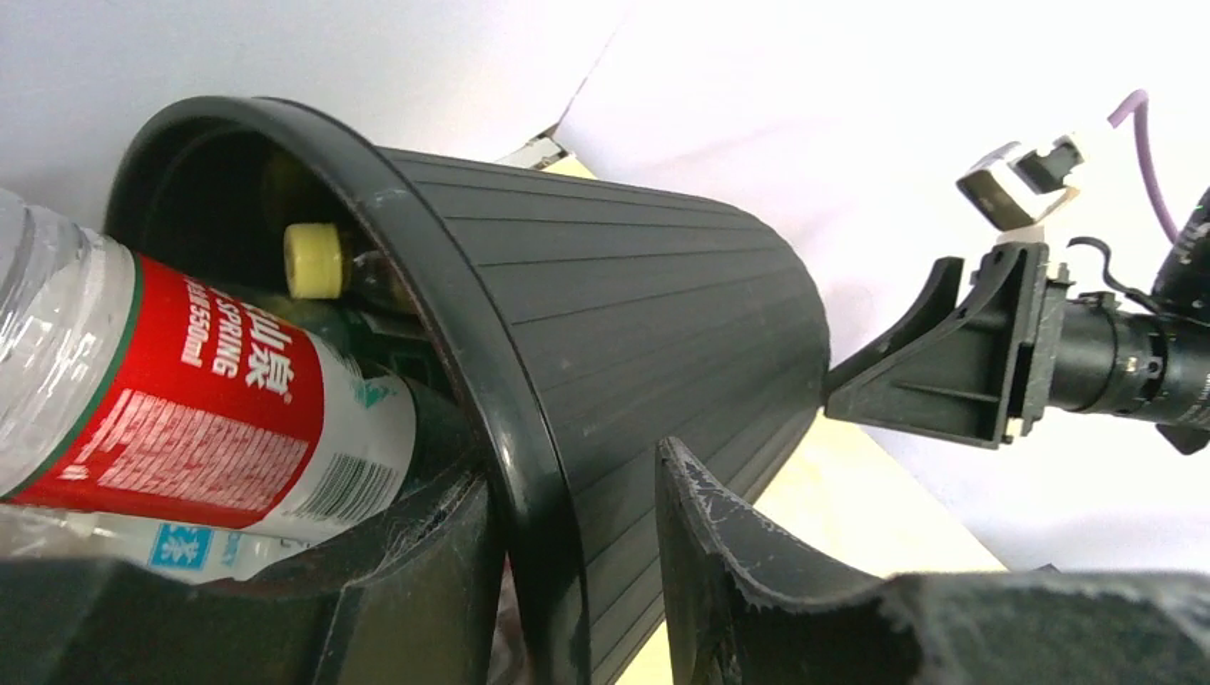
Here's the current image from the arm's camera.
If you ran np.flipud on the photo, which side would the yellow cap at [313, 239] appear on, right or left?
Answer:
left
Turning the picture 90 degrees anticlockwise into portrait, which half would hold the yellow cap at [313, 239], the top or bottom?
Answer:
bottom
